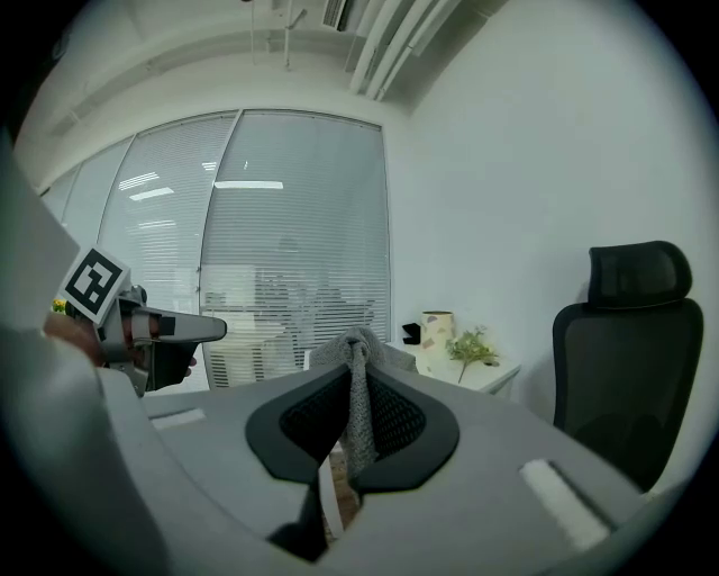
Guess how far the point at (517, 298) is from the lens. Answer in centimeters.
About 51.7 centimeters
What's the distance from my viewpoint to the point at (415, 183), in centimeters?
About 110.3 centimeters
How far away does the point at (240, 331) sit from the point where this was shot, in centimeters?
About 77.7 centimeters
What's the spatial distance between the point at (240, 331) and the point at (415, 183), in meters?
About 1.456 meters
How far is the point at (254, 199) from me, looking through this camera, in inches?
About 32.2 inches
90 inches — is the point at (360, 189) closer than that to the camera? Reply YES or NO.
YES
